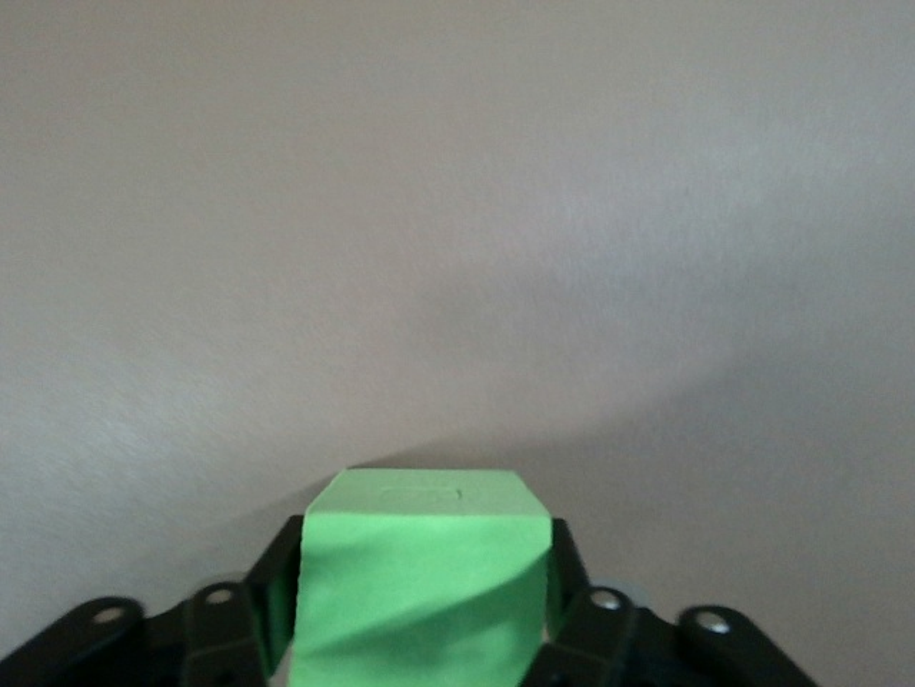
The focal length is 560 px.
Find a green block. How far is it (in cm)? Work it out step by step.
Location: (423, 578)
Opposite edges: (300, 578), (545, 578)
Apparent size = 545 - 300 = 245 px
Actual size ~ 5.8 cm
Depth = focal length * actual size / apparent size = 560 * 5.8 / 245 = 13.3 cm
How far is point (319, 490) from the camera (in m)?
0.186
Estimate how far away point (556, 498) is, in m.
0.193
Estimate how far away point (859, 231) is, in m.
0.205
